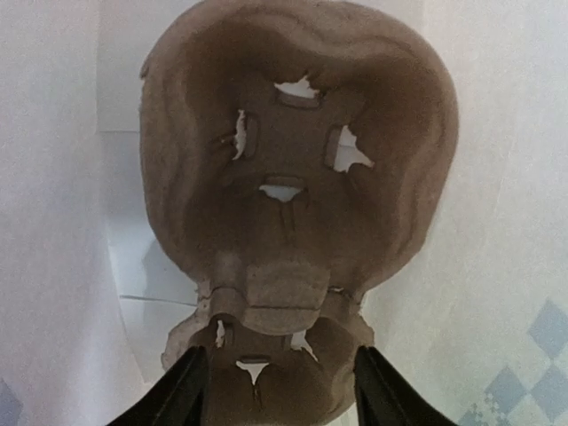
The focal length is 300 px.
Q: In this picture, how far from the camera is the surface at (237, 340) in metres? Number only.
A: 0.164
Q: In this picture, how far from the camera is the surface at (242, 287) in metres? Number only.
A: 0.111
Q: In this picture, how far from the camera is the surface at (248, 156) in metres? Number only.
A: 0.127
